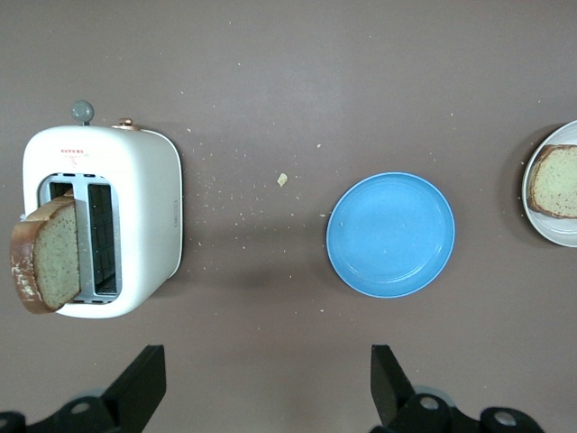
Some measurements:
**Question:** In the camera image, which side of the toaster, left or right, is the one nearer the gripper?
**Answer:** right

**Question:** Does the right side of the frame lie nearer to the toaster than the left side does?
**Answer:** no

